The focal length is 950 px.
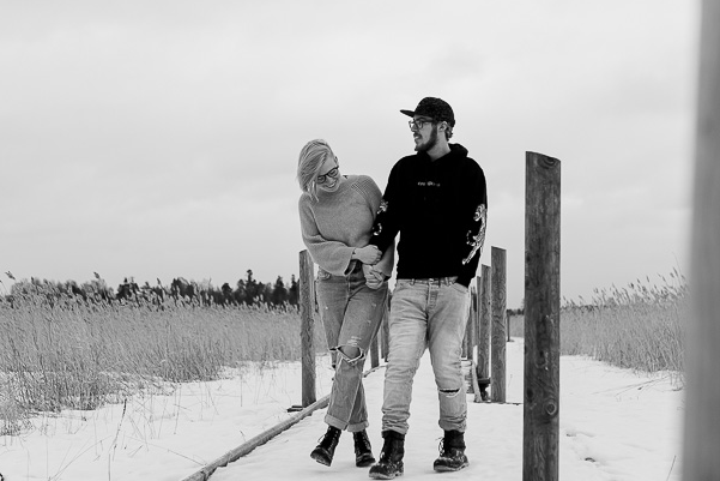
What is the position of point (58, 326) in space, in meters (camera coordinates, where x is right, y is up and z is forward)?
(-3.68, -1.05, 11.44)

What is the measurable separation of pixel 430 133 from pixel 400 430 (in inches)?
69.4

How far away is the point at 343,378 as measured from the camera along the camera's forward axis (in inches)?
231

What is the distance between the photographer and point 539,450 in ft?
14.7

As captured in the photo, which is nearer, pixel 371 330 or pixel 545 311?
pixel 545 311

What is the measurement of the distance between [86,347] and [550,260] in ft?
23.8

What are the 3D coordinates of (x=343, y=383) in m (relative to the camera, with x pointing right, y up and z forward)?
(-0.11, -0.88, 5.87)

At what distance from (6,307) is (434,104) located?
7.88m

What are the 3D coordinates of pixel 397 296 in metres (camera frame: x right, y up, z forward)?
(0.22, -0.34, 5.75)

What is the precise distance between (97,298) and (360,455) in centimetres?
855

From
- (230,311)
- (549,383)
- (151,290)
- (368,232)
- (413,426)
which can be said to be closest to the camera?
(549,383)

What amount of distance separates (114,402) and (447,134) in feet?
19.0

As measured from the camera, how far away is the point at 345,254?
18.8 ft

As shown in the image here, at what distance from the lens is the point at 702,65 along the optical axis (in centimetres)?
137

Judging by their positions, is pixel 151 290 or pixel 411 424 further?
pixel 151 290

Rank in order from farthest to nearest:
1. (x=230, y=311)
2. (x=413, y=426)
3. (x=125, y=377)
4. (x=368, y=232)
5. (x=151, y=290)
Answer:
(x=230, y=311), (x=151, y=290), (x=125, y=377), (x=413, y=426), (x=368, y=232)

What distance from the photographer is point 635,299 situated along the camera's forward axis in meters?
17.4

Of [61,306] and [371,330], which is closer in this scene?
[371,330]

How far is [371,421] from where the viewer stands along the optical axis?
29.5 feet

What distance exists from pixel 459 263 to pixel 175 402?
5.26 m

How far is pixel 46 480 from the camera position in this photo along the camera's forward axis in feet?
19.0

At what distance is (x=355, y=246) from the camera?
5854 mm

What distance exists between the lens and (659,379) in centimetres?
1168
